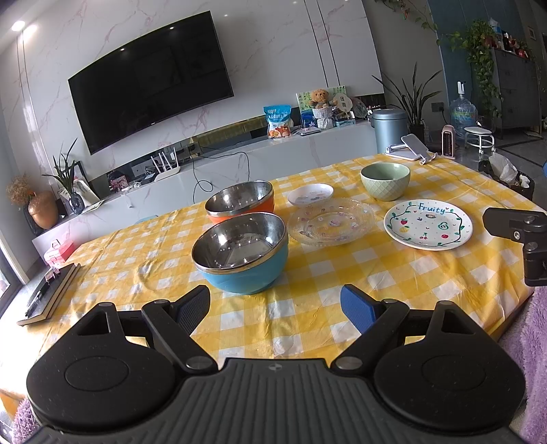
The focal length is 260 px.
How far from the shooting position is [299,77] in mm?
1585

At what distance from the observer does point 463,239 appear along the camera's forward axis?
27.4 cm

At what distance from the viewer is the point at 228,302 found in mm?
317

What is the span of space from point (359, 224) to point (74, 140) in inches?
84.47

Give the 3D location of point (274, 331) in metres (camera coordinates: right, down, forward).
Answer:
(0.000, 0.112, 0.260)

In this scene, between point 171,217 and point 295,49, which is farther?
point 295,49

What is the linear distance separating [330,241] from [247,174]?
133.4 centimetres

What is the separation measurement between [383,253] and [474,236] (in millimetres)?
150

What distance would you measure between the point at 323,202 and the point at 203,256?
0.807 feet

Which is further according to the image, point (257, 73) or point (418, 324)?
point (257, 73)

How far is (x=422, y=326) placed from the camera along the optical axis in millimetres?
85

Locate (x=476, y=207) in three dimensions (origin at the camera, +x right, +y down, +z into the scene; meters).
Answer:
(0.350, -0.035, 0.340)

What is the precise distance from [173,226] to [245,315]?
0.368m

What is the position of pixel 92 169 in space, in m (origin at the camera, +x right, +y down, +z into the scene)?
(-1.477, -0.473, 1.650)

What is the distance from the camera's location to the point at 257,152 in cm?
157.3

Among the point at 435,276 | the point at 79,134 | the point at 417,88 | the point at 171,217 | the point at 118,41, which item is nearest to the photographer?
the point at 435,276

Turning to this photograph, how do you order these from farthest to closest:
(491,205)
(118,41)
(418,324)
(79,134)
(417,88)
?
(417,88) → (79,134) → (118,41) → (491,205) → (418,324)

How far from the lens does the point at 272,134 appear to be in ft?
5.613

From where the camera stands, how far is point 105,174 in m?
1.720

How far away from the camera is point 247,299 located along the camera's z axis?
1.028 feet

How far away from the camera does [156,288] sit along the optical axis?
0.377 metres

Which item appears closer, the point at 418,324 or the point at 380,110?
the point at 418,324

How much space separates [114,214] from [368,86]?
2142mm
